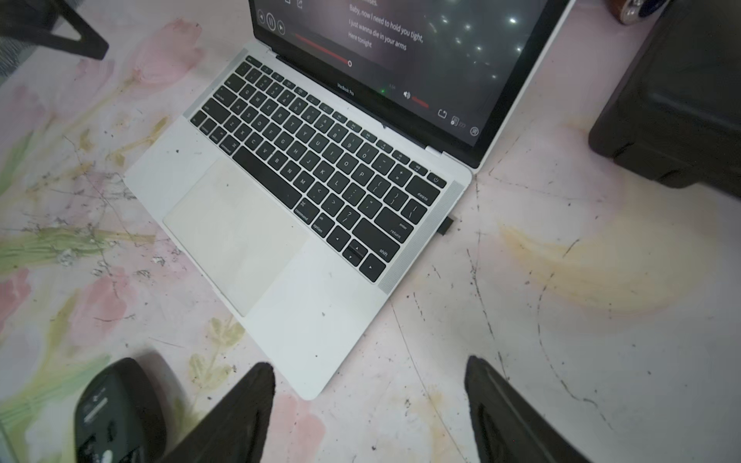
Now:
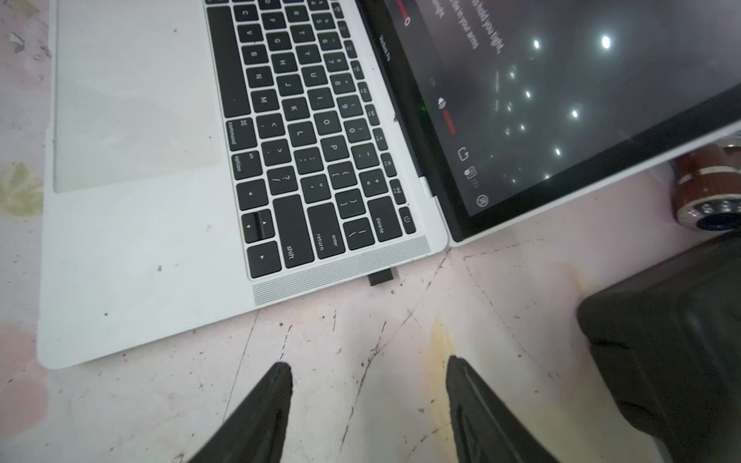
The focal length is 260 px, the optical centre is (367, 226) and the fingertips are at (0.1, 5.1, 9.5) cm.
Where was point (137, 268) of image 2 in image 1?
[311, 322]
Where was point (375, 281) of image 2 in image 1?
[444, 231]
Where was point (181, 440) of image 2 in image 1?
[401, 393]
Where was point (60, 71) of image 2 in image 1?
[196, 256]
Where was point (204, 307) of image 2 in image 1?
[360, 316]
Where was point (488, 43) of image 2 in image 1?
[412, 40]
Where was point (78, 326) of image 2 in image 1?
[308, 371]
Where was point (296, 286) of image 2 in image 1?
[401, 268]
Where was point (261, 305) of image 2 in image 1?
[389, 293]
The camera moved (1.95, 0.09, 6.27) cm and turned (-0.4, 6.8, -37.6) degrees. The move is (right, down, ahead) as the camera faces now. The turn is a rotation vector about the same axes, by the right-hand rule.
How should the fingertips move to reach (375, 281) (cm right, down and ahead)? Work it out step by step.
In image 1: (444, 231)
Lens distortion: small
With the camera's turn undone = (444, 231) rotated by (0.4, -6.8, 37.6) degrees = (396, 264)
Shift in x = 396 - 375 = 21 px
Pixels from centre = 396 - 367 = 29 px
Depth = (focal length * move right - pixels from centre * move ahead) / shift = (260 * 1.95 - 29 * 6.27) / 21 = (507 - 181.83) / 21 = 325.17 / 21 = 15.5 cm
Right of the camera: about 0.5 cm
Down from the camera: about 3.1 cm
From the fingertips = (right, down, depth) - fingertips = (0.5, 3.1, 15.5) - (0.1, 5.1, 9.5) = (0.4, -2.0, 6.0) cm
If I closed now, would that point be between the fingertips? no
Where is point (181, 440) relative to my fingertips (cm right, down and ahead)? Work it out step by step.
In image 1: (401, 393)
Lens distortion: small, but non-square pixels can throw off triangulation
Depth: about 12.5 cm
Right of the camera: about -9.0 cm
Down from the camera: about 9.7 cm
From the fingertips = (right, down, depth) - fingertips = (-9.0, 9.7, 12.5) - (0.1, 5.1, 9.5) = (-9.1, 4.6, 3.0) cm
If I closed now, would that point be between the fingertips? no
